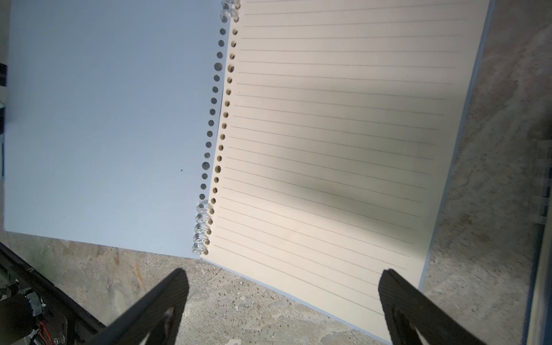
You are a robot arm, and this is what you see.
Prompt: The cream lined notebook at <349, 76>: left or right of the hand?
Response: Right.

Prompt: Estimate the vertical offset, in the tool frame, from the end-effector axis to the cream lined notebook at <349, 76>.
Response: Up 8.2 cm.

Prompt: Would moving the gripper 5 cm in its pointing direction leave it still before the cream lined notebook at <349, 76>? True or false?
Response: True.

